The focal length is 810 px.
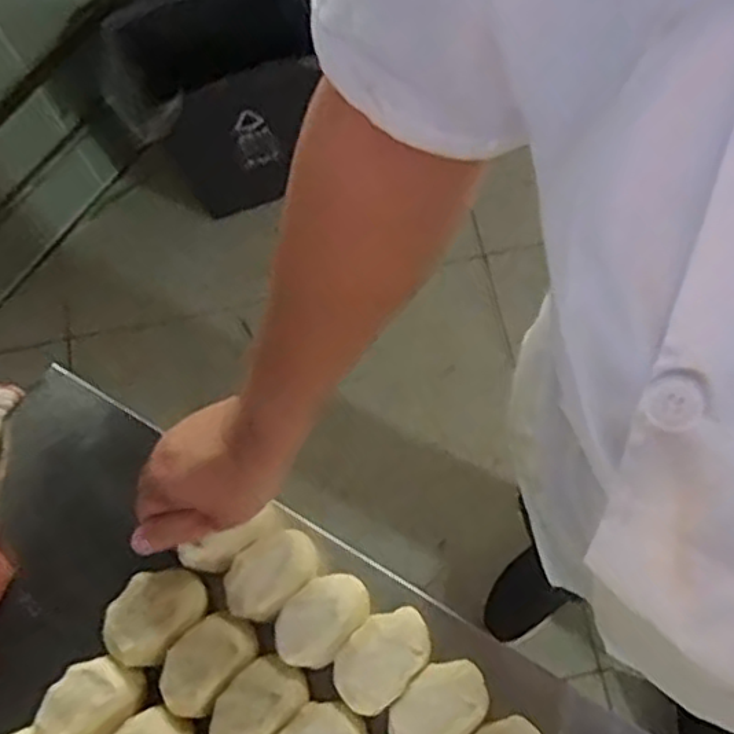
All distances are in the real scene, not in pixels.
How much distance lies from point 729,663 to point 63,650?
0.495 metres

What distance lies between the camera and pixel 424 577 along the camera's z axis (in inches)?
53.48

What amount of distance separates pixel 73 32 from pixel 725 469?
1655mm

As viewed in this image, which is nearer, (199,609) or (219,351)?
(199,609)

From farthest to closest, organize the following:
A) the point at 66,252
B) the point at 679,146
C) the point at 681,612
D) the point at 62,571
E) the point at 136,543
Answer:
the point at 66,252 → the point at 62,571 → the point at 136,543 → the point at 681,612 → the point at 679,146

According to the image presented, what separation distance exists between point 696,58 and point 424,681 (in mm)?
421

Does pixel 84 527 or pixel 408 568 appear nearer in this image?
pixel 84 527

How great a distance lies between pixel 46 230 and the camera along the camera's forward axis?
5.891 feet

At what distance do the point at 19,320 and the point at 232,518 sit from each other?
1.423 meters

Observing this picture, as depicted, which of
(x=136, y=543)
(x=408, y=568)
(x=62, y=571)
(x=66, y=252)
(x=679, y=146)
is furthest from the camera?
(x=66, y=252)

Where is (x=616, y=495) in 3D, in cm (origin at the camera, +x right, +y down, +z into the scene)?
(8.8, 4.5, 27.4)

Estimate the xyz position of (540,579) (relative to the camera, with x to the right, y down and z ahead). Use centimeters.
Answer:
(29.8, 36.4, 134.0)

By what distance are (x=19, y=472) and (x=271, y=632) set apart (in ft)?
0.779

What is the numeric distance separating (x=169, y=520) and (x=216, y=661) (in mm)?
98

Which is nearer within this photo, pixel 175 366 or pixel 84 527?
pixel 84 527

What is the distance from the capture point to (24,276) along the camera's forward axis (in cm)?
178.9

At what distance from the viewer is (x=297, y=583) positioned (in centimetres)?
55.0

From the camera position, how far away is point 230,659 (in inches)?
21.08

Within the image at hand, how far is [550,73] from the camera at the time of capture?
0.264 meters

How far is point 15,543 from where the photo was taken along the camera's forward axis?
623 mm

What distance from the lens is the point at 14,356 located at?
1.795 meters

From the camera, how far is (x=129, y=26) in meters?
1.584

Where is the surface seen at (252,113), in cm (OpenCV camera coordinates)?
(-20.5, -46.3, 157.9)
